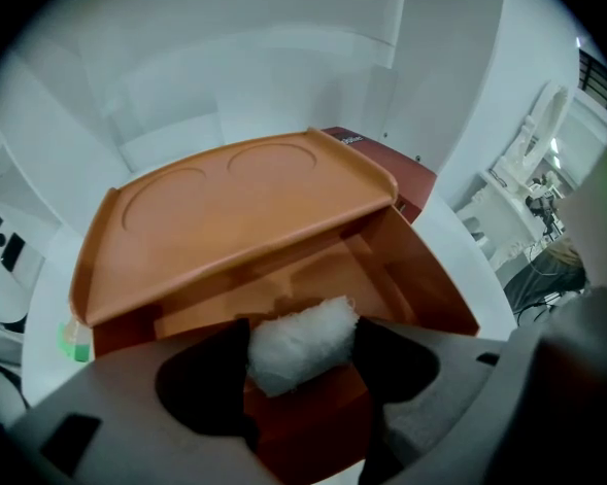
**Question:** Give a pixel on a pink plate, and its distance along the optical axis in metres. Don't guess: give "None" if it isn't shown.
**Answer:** None

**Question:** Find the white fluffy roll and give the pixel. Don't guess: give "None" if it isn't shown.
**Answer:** (301, 339)

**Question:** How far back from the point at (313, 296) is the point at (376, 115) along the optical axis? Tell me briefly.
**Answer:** 0.189 meters, approximately.

